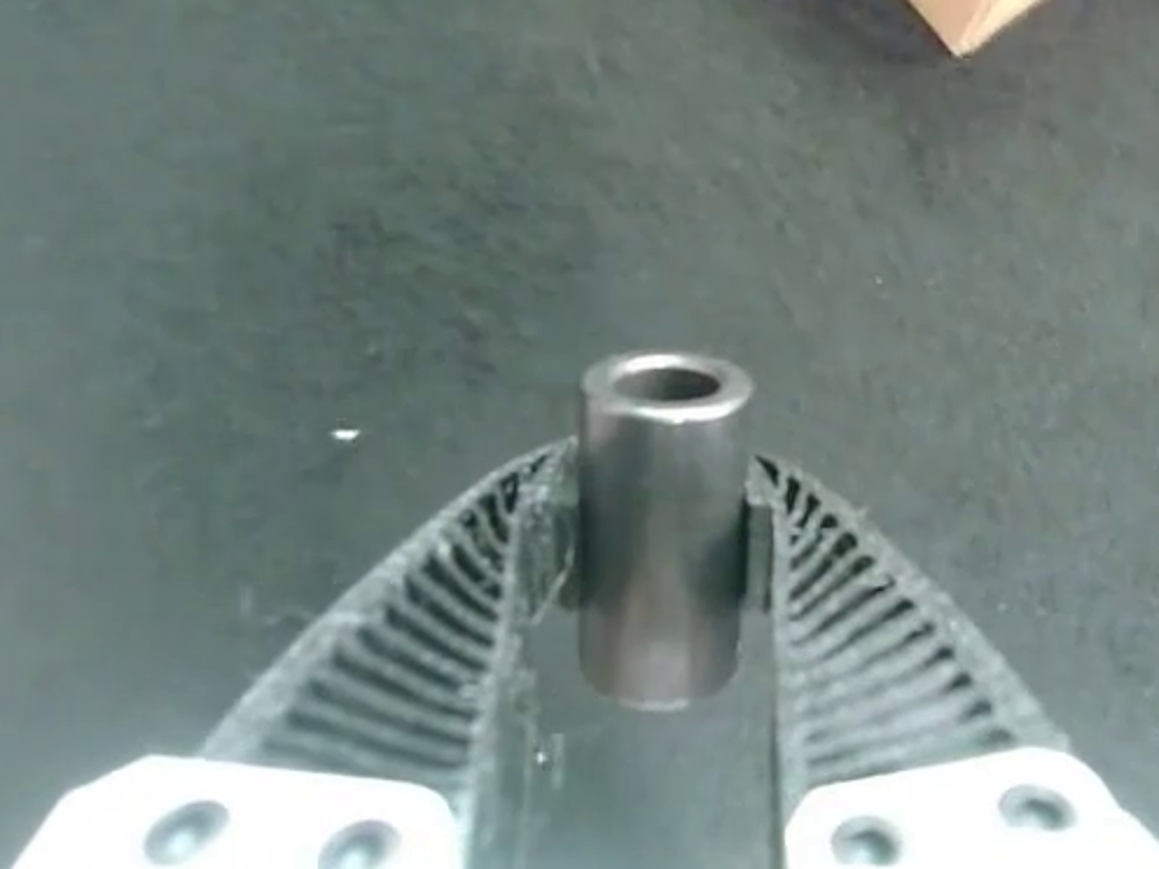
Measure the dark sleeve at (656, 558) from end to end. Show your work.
Physical size ≈ 4.2 cm
Opposite edges: (648, 709), (669, 352)
Size in pixels = √((669 - 648)² + (709 - 352)²) = 358 px
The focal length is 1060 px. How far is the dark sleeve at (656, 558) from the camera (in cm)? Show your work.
Distance from the camera = focal length · physical size / size in pixels = 1060 · 4.2 / 358 = 12.4 cm
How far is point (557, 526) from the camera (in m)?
0.119
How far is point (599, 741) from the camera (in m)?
0.197
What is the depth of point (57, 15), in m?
0.243
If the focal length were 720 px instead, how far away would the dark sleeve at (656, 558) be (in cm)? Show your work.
Distance from the camera = focal length · physical size / size in pixels = 720 · 4.2 / 358 = 8.4 cm
